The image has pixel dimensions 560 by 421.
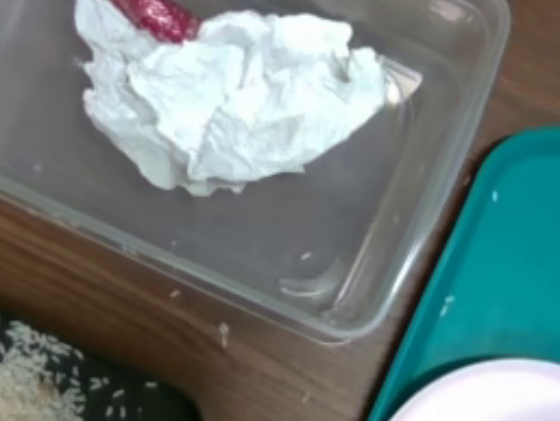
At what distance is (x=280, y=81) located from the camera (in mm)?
409

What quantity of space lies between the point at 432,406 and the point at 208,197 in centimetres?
18.1

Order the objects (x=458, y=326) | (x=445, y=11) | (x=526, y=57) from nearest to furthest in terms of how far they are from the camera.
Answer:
(x=445, y=11) → (x=458, y=326) → (x=526, y=57)

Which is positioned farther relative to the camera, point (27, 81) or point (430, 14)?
point (27, 81)

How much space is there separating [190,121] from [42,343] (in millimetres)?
159

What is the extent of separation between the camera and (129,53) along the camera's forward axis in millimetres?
395

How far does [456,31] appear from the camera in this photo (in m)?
0.39

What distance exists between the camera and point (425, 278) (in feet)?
1.40

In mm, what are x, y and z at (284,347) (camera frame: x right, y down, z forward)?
(2, 83, 422)

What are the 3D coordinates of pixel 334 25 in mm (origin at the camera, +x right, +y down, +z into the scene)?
(31, -106, 422)

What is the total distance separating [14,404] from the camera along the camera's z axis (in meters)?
0.40

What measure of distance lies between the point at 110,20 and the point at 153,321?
0.17 metres

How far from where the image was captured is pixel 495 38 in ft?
1.12

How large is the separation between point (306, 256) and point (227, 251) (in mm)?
47

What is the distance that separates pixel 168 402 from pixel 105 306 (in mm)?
69

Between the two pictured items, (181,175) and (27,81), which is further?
(27,81)

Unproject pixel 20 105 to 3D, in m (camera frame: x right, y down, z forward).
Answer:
(-0.159, -0.063, 0.432)

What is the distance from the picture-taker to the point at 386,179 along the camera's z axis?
0.44 metres

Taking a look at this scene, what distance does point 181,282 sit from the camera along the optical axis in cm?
42.5

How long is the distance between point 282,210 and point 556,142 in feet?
0.56

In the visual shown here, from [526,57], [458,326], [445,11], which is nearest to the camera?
[445,11]

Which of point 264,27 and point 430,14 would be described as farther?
point 264,27

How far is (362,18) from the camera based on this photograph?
0.43 m
